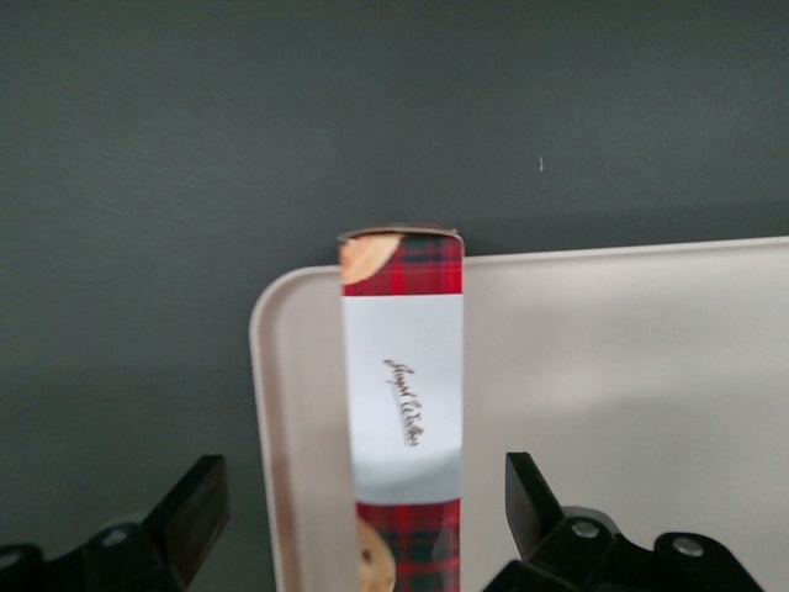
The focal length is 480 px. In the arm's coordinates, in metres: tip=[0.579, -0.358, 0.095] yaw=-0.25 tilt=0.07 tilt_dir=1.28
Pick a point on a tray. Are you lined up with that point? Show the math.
Tray: at (617, 370)
Spot straight below the gripper: (362, 455)
Error right in the image ~ 0.123 m
Error up in the image ~ 0.009 m
Image right, in the arm's axes = (cos(yaw), sin(yaw)) = (cos(-0.25), sin(-0.25)) = (0.969, -0.247)
Image up, in the arm's axes = (-sin(yaw), cos(yaw)) = (0.247, 0.969)
Move = error right * image right + error up * image up = 0.123 * (0.969, -0.247) + 0.009 * (0.247, 0.969) = (0.121, -0.022) m
New position = tip + move = (0.579, -0.358) + (0.121, -0.022) = (0.700, -0.380) m
Length of the move = sqrt(0.121**2 + (-0.022)**2) = 0.123 m
Lined up (within 0.02 m)? 0.123 >= 0.02, so no
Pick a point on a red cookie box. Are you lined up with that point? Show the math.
Red cookie box: at (403, 370)
Spot straight below the gripper: (362, 455)
Error right in the image ~ 0.014 m
Error up in the image ~ 0.034 m
Image right, in the arm's axes = (cos(yaw), sin(yaw)) = (cos(-0.25), sin(-0.25)) = (0.969, -0.247)
Image up, in the arm's axes = (-sin(yaw), cos(yaw)) = (0.247, 0.969)
Move = error right * image right + error up * image up = 0.014 * (0.969, -0.247) + 0.034 * (0.247, 0.969) = (0.022, 0.029) m
New position = tip + move = (0.579, -0.358) + (0.022, 0.029) = (0.601, -0.329) m
Length of the move = sqrt(0.022**2 + 0.029**2) = 0.036 m
Lined up (within 0.02 m)? 0.036 >= 0.02, so no
